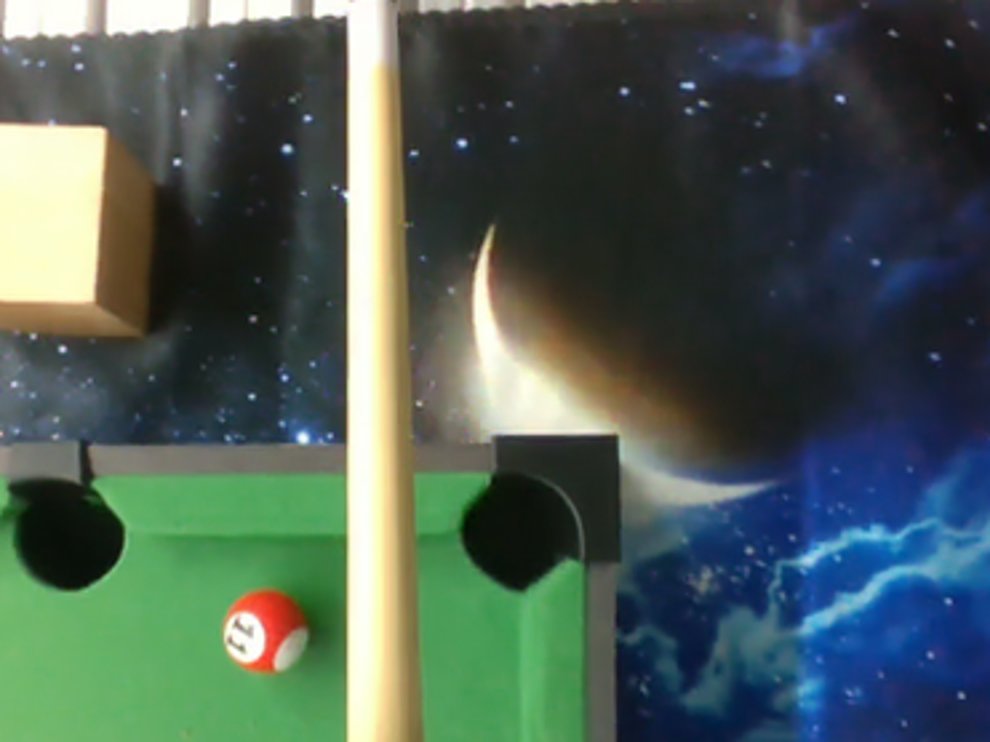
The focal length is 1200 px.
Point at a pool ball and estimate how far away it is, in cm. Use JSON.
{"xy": [265, 631], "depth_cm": 35.1}
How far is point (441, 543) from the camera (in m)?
0.373
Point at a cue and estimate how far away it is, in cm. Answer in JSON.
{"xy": [382, 625], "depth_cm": 17.2}
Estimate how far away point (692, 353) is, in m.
0.428
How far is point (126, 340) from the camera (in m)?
0.441
